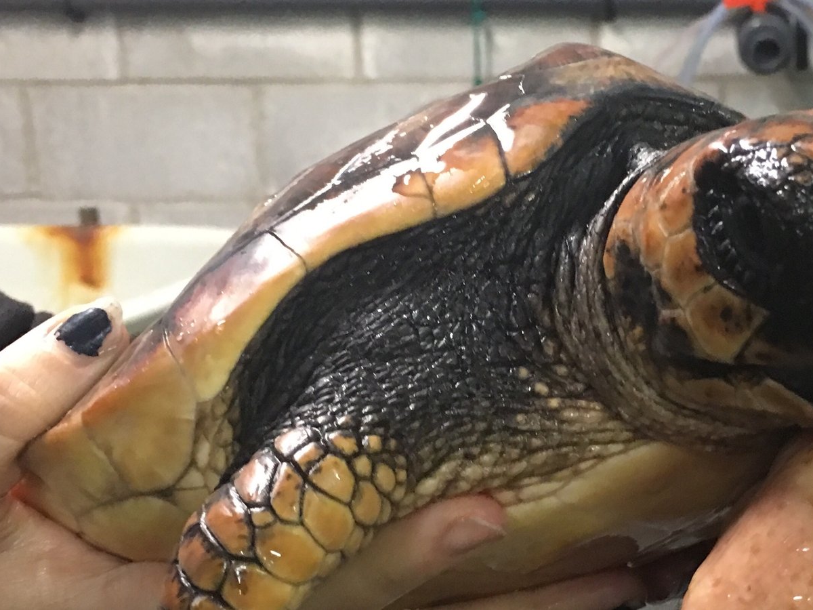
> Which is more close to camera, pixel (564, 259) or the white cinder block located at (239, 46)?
Pixel (564, 259)
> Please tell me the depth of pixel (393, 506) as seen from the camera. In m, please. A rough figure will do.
0.92 m
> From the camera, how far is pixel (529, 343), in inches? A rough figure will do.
38 in
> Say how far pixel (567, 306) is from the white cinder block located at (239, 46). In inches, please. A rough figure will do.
52 in
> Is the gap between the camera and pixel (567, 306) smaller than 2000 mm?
Yes
